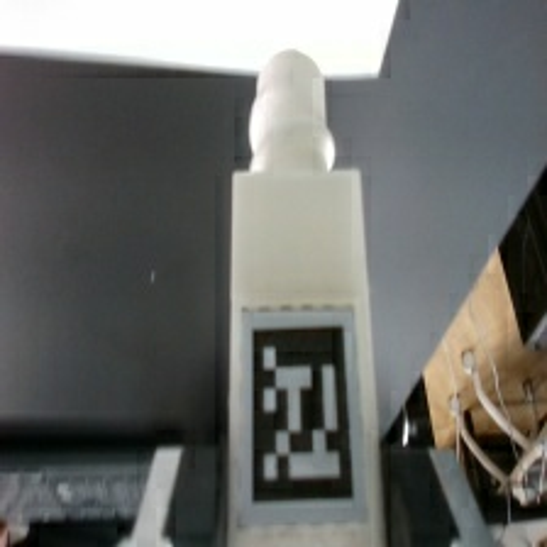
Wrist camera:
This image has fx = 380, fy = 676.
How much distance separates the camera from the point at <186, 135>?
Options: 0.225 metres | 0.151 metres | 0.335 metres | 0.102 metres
0.225 metres
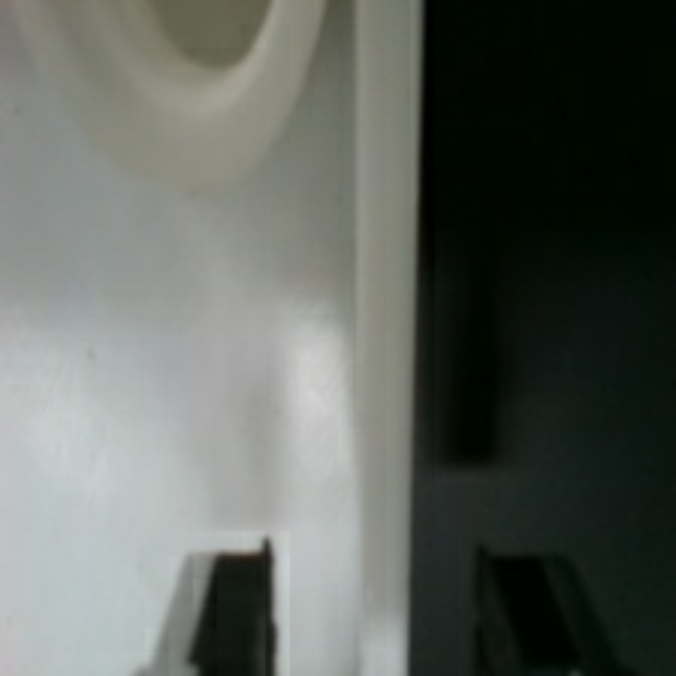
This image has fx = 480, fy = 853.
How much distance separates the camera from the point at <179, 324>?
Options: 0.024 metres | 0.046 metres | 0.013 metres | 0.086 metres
0.086 metres
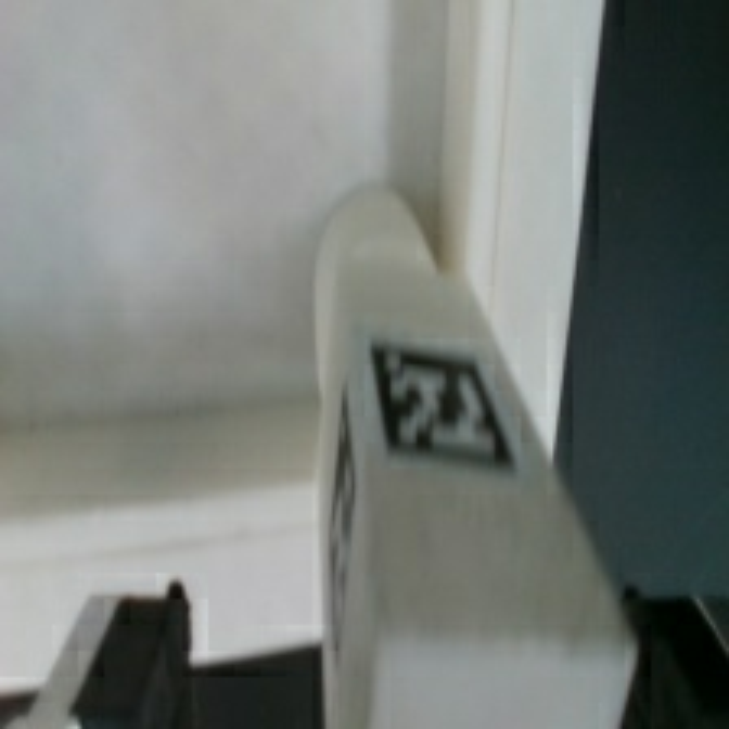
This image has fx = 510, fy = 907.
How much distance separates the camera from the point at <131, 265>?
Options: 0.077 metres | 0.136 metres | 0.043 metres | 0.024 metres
0.136 metres
